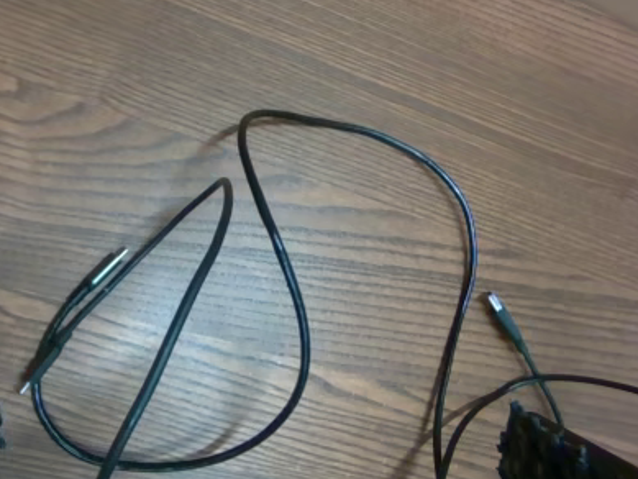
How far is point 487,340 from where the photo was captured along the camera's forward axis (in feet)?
1.32

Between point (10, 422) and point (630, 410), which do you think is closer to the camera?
point (10, 422)

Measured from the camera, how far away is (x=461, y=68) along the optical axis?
0.45 metres

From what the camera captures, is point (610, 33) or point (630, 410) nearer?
point (630, 410)

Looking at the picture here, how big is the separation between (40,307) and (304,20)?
270 mm

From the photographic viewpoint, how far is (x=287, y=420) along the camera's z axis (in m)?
0.33

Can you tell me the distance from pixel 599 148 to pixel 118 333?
0.42 metres

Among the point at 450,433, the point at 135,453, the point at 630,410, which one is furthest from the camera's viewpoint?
the point at 630,410

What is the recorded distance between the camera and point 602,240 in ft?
1.54

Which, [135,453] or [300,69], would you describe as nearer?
[135,453]

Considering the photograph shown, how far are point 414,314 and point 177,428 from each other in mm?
178

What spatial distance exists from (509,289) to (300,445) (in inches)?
7.84

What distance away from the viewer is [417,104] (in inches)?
16.54

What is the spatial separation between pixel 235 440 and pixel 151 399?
0.185 feet

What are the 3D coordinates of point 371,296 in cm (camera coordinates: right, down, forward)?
(3.4, 3.9, 37.2)

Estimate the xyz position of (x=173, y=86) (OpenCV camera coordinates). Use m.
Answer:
(-0.096, -0.101, 0.342)

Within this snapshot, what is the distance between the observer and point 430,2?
44.6 cm

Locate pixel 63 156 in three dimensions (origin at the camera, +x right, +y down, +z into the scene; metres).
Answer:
(-0.154, -0.050, 0.304)

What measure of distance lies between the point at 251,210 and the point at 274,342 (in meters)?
0.09

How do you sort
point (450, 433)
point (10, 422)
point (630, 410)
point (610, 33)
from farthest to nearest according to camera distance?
point (610, 33) > point (630, 410) > point (450, 433) > point (10, 422)

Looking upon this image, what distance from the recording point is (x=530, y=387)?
41.0cm

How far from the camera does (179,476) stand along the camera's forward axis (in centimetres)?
29.8

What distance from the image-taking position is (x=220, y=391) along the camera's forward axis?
0.32m
